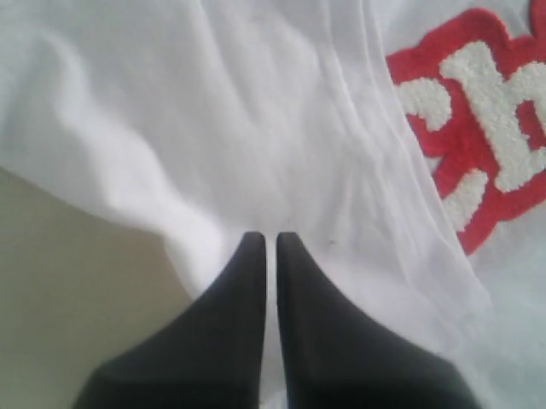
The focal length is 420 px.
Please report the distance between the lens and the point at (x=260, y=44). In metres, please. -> 0.166
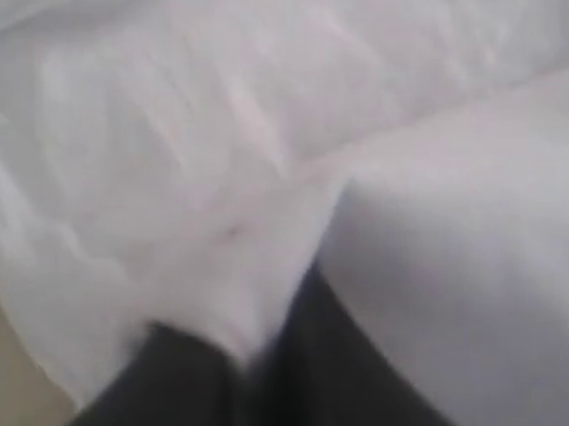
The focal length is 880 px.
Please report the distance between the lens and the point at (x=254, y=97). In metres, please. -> 0.265
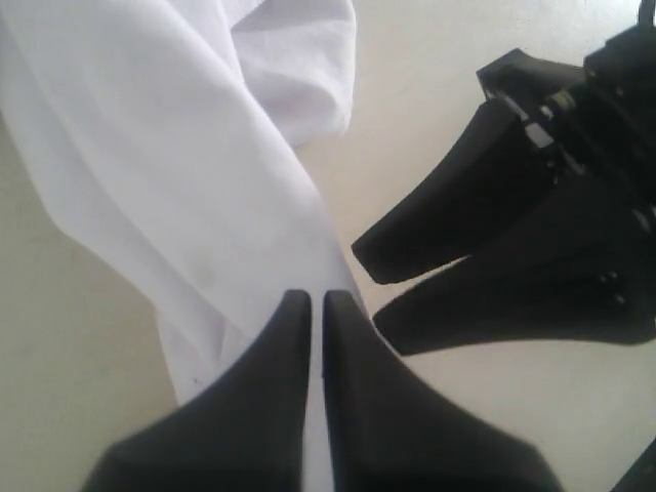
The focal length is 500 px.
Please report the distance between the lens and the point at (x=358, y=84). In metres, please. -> 0.262
